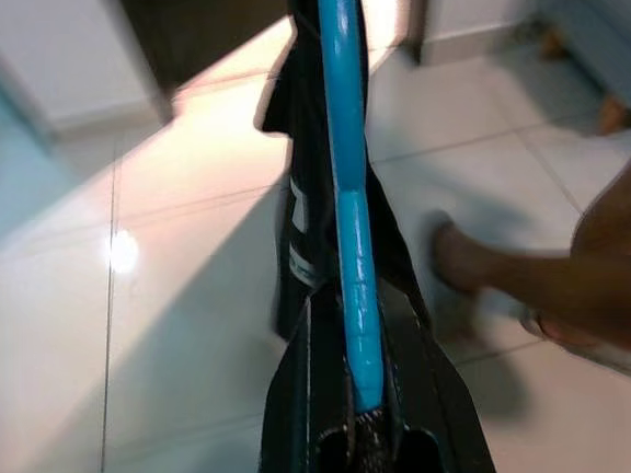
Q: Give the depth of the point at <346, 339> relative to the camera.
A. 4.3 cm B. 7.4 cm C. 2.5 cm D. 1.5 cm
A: B
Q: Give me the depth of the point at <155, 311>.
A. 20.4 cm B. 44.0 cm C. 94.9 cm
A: C
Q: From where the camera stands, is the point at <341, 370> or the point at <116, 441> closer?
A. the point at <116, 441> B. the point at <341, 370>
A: B
